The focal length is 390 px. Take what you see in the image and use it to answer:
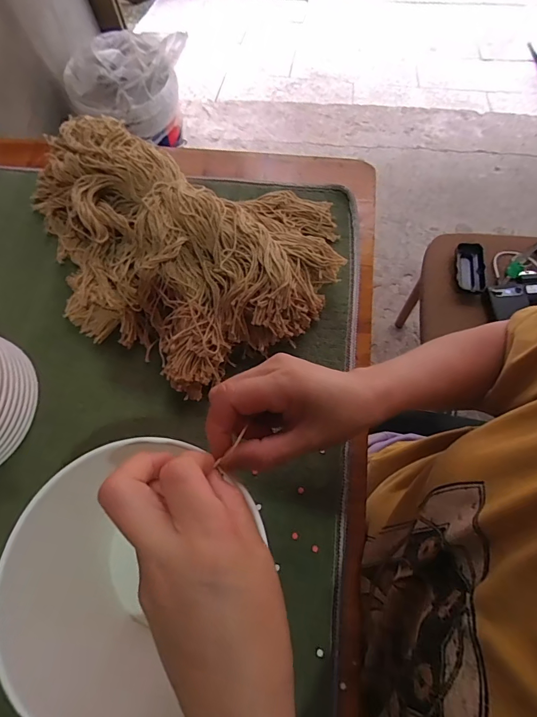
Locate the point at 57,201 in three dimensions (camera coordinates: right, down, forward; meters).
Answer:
(-0.240, -0.179, 0.440)

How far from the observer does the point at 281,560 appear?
0.350m

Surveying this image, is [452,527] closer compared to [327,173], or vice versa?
[452,527]

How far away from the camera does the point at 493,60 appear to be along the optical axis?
6.045ft

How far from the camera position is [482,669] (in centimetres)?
20.5

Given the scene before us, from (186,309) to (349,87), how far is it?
68.59 inches

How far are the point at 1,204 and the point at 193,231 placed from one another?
0.961 feet

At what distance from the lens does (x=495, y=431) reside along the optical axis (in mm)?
269

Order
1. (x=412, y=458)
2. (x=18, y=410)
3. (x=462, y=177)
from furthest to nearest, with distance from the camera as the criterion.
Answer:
(x=462, y=177)
(x=412, y=458)
(x=18, y=410)

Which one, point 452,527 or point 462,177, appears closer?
point 452,527

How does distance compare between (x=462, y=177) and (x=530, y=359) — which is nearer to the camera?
(x=530, y=359)

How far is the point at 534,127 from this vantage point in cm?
140.5

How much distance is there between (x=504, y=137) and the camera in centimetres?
140.1

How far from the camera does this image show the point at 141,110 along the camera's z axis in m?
1.027

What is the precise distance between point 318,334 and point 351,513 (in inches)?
7.27

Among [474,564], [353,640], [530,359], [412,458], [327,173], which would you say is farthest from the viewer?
[327,173]

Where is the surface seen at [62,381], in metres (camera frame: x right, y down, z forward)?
(-0.218, 0.025, 0.410)

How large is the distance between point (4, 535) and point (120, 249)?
0.308 meters

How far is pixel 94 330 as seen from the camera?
1.390ft

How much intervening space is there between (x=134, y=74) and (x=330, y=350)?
103.0cm

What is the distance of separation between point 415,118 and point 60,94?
119.6 cm

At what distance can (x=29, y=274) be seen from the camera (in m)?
0.454

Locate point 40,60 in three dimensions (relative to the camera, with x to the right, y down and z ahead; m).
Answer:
(-0.615, -0.804, 1.041)
